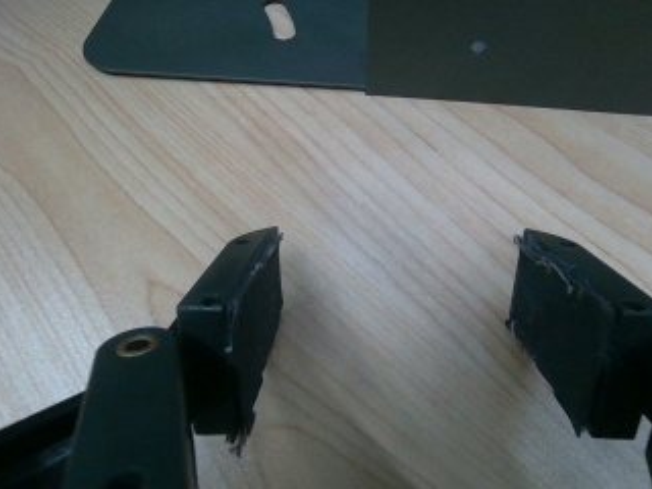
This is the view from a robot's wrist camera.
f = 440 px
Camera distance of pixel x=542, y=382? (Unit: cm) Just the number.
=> 9.7
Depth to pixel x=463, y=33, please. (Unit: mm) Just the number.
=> 123
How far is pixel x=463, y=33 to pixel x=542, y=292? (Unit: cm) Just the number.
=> 8.4
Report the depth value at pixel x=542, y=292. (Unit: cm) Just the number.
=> 7.5
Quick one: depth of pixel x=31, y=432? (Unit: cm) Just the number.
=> 6.7
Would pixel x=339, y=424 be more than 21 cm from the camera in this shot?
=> no
